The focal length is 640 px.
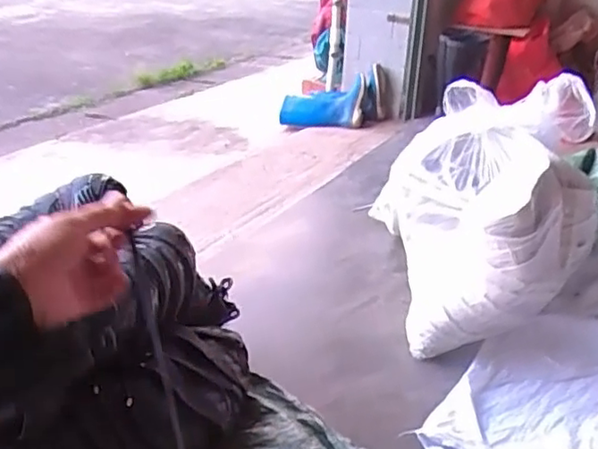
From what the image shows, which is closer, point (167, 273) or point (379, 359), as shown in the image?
point (167, 273)

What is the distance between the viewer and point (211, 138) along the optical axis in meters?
2.360

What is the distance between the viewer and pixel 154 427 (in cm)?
89.6

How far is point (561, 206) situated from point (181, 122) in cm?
159.7

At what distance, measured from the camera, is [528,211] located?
1.172 m

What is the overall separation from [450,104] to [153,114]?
1527mm

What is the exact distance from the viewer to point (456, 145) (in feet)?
4.438

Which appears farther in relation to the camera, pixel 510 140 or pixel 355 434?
pixel 510 140

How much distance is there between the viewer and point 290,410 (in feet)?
3.511

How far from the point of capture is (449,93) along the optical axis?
1.351 meters

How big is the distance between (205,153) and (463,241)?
1.238m

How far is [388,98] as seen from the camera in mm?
2549

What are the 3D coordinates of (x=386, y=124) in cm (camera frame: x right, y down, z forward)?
(35.2, -40.1, 257.6)

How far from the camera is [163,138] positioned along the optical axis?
2.370m

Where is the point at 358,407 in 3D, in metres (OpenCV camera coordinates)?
(0.104, 0.319, 1.116)

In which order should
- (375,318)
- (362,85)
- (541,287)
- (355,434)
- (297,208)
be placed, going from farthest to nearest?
(362,85) > (297,208) > (375,318) > (541,287) > (355,434)

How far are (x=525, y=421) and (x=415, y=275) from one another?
0.382 m

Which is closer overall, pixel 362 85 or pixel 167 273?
pixel 167 273

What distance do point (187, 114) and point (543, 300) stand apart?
5.445ft

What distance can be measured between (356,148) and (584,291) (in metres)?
0.975

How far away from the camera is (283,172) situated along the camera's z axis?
2.023 m

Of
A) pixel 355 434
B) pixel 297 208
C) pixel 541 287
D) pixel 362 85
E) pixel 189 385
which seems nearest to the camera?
pixel 189 385

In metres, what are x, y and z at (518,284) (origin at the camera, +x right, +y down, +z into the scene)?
(0.410, 0.113, 1.198)
